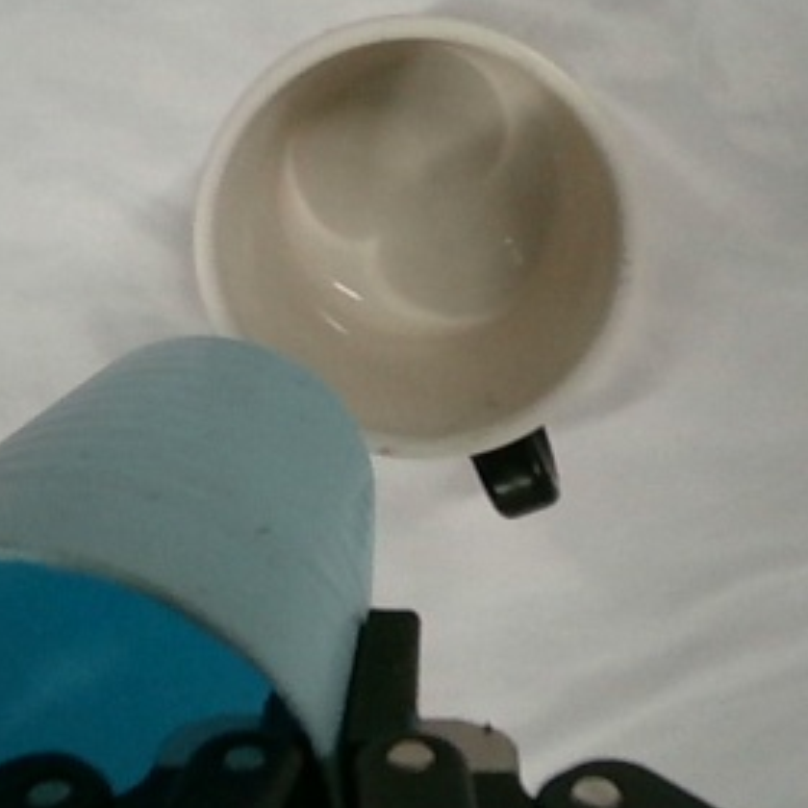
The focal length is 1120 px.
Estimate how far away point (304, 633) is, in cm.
13.5
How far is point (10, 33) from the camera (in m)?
0.30
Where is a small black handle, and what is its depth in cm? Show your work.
Pixel: (520, 468)
Endpoints: (485, 491), (554, 463)
Size in pixels = sqrt((554 - 485)^2 + (491 - 463)^2) = 74 px
Physical size ≈ 1.8 cm
Depth = focal length * physical size / size in pixels = 1120 * 1.8 / 74 = 27.2 cm
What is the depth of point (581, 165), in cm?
29.2
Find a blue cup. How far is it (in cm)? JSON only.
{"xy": [142, 569], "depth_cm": 12.2}
